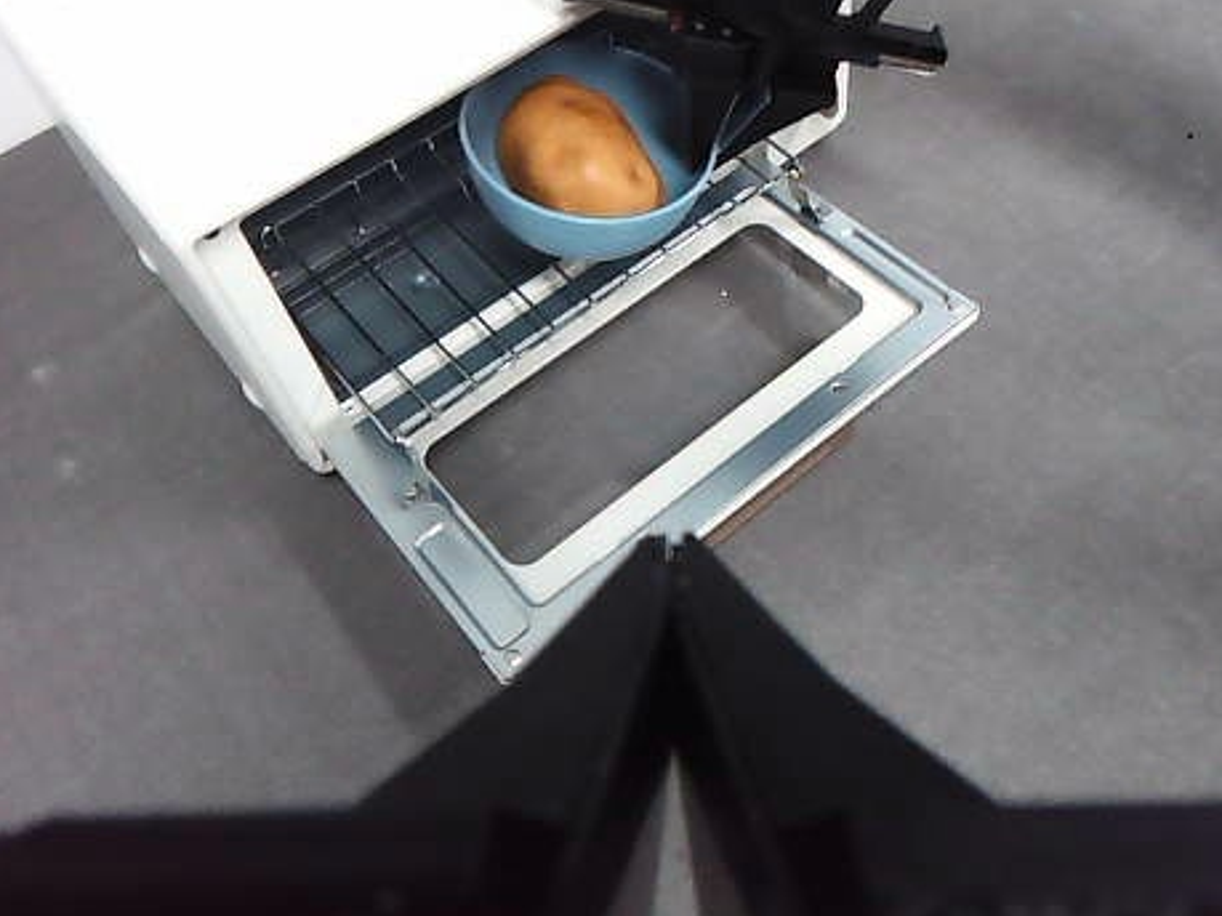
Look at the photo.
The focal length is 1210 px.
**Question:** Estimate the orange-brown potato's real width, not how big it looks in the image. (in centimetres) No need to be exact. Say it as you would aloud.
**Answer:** Seven centimetres

